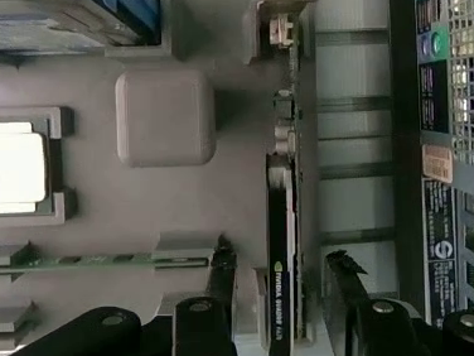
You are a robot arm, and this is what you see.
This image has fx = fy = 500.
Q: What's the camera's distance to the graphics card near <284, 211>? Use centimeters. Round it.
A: The depth is 21 centimeters.
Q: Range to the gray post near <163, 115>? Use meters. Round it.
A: The gray post near <163, 115> sits about 0.15 meters away.
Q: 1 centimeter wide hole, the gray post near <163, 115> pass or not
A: No.
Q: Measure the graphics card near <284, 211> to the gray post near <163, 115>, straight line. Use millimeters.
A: Close to 88 millimeters.
